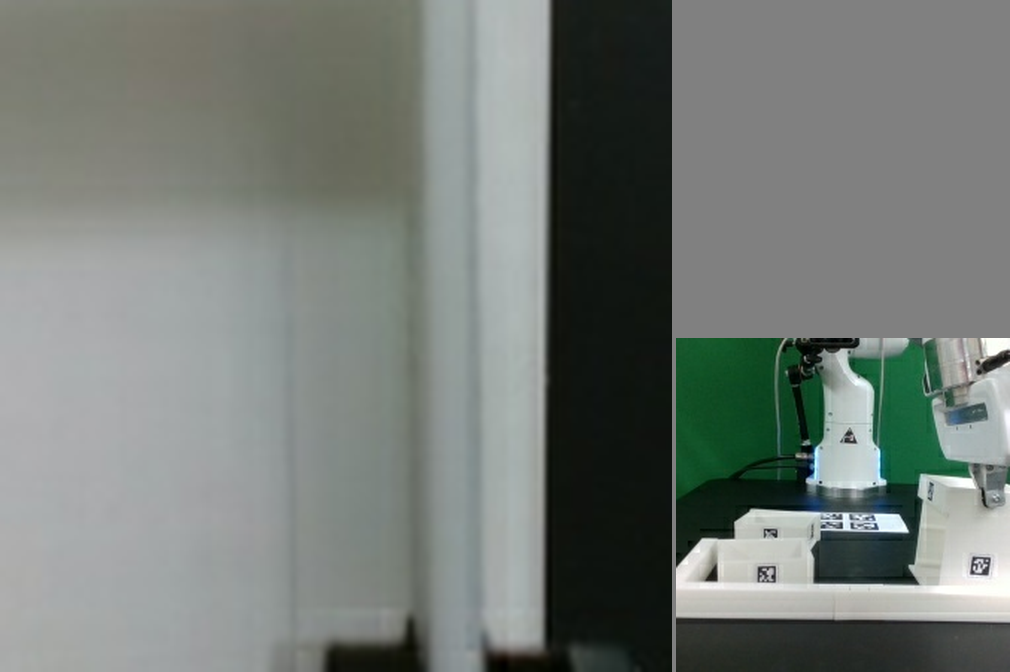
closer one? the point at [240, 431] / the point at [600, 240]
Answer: the point at [240, 431]
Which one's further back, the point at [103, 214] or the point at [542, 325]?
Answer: the point at [542, 325]
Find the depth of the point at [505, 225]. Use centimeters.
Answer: 16.1 centimetres
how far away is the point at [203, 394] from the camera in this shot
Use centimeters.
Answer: 14.0 centimetres
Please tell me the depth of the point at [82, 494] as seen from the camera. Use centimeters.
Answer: 14.2 centimetres
